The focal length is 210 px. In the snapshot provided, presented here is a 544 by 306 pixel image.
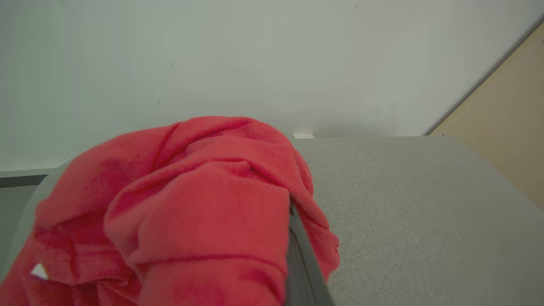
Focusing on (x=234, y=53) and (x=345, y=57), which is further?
(x=345, y=57)

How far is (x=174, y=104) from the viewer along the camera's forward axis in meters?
0.439

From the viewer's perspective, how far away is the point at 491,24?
0.473 m

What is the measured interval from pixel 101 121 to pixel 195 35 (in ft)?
0.856

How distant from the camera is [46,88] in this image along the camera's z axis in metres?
0.341

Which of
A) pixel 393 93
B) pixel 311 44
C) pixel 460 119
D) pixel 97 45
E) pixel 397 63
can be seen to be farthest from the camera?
pixel 460 119

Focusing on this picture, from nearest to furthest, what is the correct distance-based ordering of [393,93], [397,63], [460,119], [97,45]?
[97,45], [397,63], [393,93], [460,119]

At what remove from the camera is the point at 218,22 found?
350 millimetres

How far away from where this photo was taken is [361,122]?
2.071 ft

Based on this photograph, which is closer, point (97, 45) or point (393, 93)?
point (97, 45)

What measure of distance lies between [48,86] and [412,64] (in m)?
0.776

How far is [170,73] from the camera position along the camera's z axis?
0.390 m

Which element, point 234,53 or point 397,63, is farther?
point 397,63

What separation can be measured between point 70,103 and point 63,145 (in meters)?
0.114

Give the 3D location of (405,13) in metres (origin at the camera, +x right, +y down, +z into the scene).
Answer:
(0.273, -0.318, 0.407)

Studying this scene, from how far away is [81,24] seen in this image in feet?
0.968

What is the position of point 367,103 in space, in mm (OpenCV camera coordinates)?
(270, -184, 580)

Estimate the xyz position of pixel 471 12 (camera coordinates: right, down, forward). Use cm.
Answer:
(45.8, -35.8, 43.8)

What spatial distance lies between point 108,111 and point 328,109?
504 millimetres

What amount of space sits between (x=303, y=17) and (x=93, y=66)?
37.6 cm

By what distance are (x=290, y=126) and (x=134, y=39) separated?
1.254 ft

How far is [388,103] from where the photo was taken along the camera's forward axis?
601 millimetres

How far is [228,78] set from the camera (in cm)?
43.0
